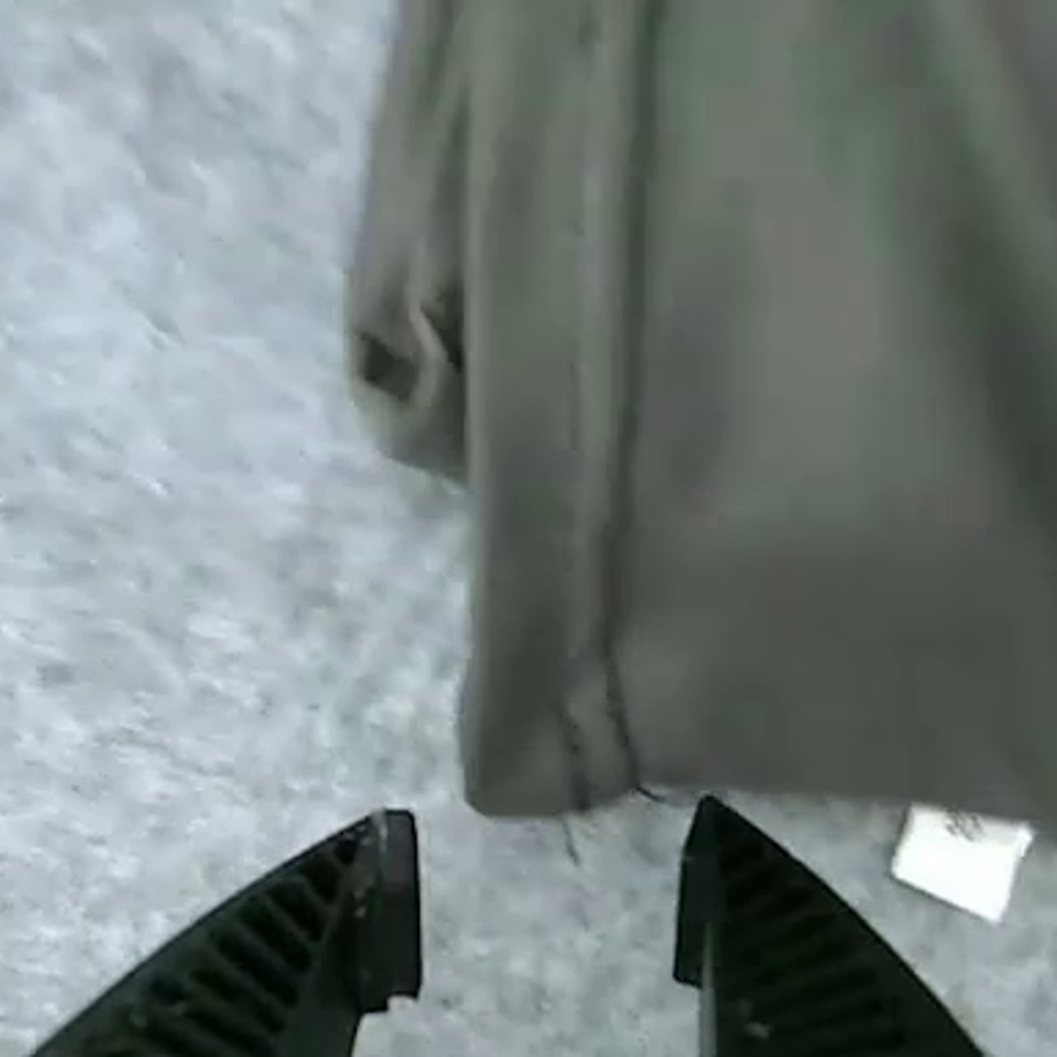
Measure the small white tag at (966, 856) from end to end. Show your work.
Physical size ≈ 1.7 cm
Endpoints: (902, 831), (1014, 876)
Size in the image = √((1014 - 902)² + (876 - 831)²) = 121 px
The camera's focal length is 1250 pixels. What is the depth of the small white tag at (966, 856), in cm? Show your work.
Depth = focal length × physical size / size in the image = 1250 × 1.7 / 121 = 17.6 cm
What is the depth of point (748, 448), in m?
0.147
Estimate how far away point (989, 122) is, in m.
0.137
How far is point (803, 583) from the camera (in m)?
0.151
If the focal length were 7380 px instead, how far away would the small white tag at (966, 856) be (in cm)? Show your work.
Depth = focal length × physical size / size in the image = 7380 × 1.7 / 121 = 103.7 cm
